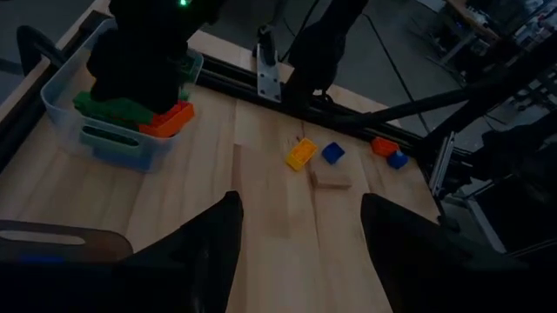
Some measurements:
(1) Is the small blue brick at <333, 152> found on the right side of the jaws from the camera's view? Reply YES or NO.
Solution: YES
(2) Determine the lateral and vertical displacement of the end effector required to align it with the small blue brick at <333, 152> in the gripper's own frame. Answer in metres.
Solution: 0.090 right and 0.116 down
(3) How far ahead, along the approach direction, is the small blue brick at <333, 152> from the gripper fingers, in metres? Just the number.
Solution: 0.414
